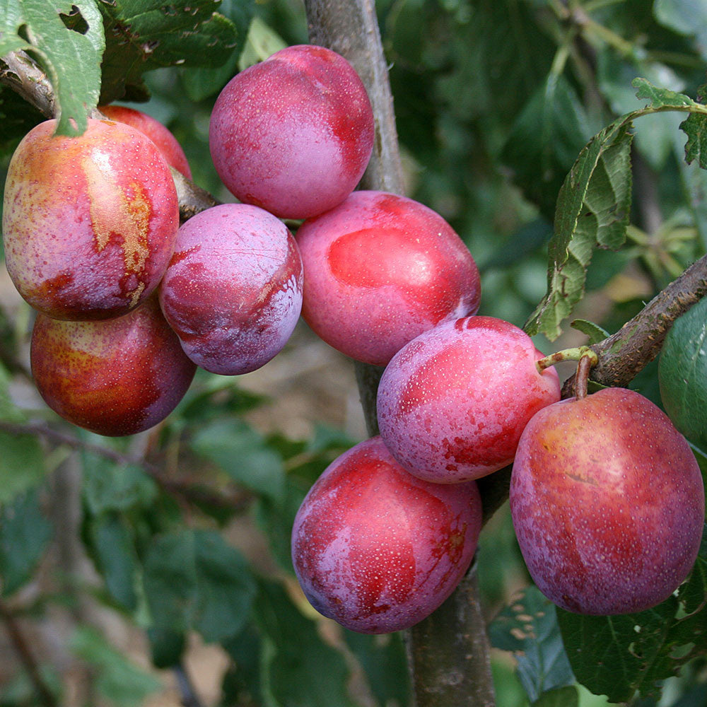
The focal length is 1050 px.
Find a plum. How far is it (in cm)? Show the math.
Location: (382, 541)
Edge pixels: (295, 570), (480, 507)
Size in pixels = sqrt((480 - 295)^2 + (570 - 507)^2) = 195 px
True size: about 4.5 cm
Depth = focal length * true size / size in pixels = 1050 * 4.5 / 195 = 24.2 cm
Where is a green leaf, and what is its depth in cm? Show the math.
Location: (586, 222)
Edge pixels: (546, 334), (624, 116)
Size in pixels = sqrt((624 - 546)^2 + (334 - 116)^2) = 232 px
True size: about 5.4 cm
Depth = focal length * true size / size in pixels = 1050 * 5.4 / 232 = 24.4 cm
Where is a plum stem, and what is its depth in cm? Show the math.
Location: (568, 356)
Edge pixels: (535, 363), (595, 353)
Size in pixels = sqrt((595 - 535)^2 + (363 - 353)^2) = 61 px
True size: about 1.3 cm
Depth = focal length * true size / size in pixels = 1050 * 1.3 / 61 = 22.4 cm
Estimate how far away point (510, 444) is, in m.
0.23
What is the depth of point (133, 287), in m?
0.22
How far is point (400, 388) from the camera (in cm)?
22.9
